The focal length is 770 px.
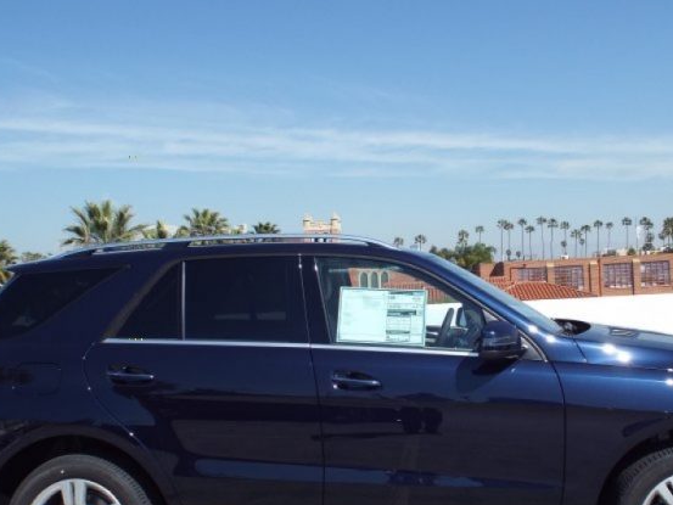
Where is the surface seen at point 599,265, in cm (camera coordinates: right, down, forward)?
(1113, 57, 3214)

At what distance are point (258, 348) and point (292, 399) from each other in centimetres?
33

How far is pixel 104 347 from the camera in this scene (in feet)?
13.3

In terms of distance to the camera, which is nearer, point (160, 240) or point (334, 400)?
point (334, 400)

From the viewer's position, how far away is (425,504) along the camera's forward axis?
12.3 ft

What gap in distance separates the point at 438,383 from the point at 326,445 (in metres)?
0.63

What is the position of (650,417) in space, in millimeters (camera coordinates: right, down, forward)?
(1520, 802, 3641)

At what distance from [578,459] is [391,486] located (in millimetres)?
925

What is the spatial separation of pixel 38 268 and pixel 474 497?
8.67 feet

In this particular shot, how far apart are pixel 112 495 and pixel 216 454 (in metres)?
0.57

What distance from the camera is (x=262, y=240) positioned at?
4270mm

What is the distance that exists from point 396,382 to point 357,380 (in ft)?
0.63

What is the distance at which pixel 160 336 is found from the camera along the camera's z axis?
13.4ft

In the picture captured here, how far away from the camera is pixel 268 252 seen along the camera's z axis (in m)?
4.18

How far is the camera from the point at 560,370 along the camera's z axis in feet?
12.2

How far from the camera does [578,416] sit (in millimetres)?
3671

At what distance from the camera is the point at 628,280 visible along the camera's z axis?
33.9 meters

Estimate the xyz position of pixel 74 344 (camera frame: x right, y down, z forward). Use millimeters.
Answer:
(-1362, 484, 4070)

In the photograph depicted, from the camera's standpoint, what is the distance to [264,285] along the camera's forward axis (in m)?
4.10

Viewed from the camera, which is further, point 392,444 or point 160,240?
point 160,240
